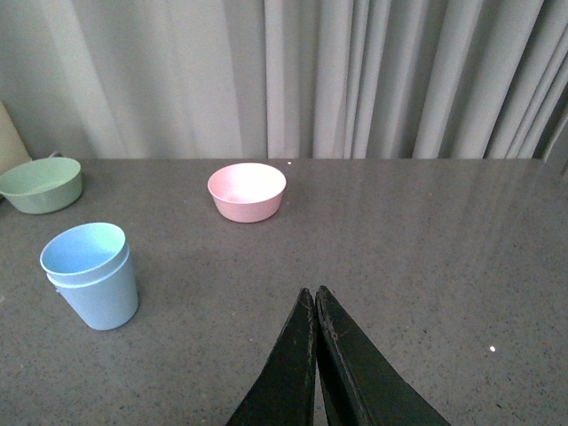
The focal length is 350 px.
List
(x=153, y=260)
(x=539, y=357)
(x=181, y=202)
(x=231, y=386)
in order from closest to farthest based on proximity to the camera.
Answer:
(x=231, y=386)
(x=539, y=357)
(x=153, y=260)
(x=181, y=202)

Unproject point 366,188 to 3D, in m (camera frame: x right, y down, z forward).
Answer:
(0.145, -0.050, 0.621)

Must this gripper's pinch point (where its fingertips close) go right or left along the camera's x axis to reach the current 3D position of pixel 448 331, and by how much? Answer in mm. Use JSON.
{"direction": "right", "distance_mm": 170}

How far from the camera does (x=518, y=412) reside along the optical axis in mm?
312

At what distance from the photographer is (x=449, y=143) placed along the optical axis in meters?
0.72

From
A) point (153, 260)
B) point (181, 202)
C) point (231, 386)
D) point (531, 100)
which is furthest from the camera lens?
point (531, 100)

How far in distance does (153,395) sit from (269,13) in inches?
21.32

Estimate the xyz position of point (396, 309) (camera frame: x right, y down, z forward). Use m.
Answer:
(0.129, 0.106, 0.405)

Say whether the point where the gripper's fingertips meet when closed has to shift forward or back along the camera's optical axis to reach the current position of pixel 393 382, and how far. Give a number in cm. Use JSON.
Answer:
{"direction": "back", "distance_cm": 3.6}

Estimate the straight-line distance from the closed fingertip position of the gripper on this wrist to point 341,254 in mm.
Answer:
387

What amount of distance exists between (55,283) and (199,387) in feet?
0.55

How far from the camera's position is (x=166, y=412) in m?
0.31

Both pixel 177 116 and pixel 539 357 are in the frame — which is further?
pixel 177 116

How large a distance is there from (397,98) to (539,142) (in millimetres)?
316

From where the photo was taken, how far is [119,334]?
1.230ft

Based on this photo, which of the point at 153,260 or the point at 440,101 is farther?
the point at 440,101

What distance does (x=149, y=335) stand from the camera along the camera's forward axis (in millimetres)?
375

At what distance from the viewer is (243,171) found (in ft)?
1.98

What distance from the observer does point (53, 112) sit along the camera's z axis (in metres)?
0.67

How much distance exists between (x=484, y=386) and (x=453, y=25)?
539 millimetres

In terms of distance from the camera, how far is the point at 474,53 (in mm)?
609

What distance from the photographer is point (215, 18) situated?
0.56m

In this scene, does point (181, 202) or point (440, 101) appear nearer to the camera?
point (181, 202)

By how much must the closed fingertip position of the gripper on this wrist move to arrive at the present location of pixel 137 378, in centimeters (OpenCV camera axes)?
(-14.9, 13.2, 23.5)

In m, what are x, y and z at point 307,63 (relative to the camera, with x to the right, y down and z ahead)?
(0.041, -0.269, 0.617)

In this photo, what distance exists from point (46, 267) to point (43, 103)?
479mm

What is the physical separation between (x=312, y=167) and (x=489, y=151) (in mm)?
367
